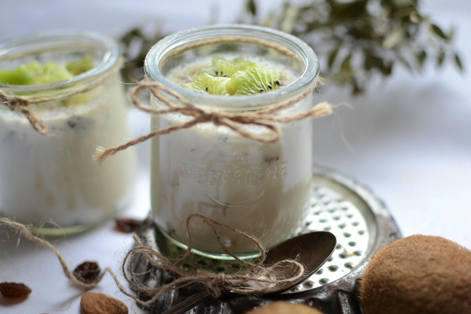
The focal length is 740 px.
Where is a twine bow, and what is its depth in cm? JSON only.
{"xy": [214, 117], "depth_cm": 27.8}
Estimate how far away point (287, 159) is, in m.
0.306
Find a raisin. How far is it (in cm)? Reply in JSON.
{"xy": [87, 271], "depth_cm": 34.1}
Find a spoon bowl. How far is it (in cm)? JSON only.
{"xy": [302, 254], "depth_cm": 32.0}
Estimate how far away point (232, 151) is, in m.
0.295
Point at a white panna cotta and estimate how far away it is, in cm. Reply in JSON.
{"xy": [231, 175], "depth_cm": 30.0}
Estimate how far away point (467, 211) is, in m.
0.380
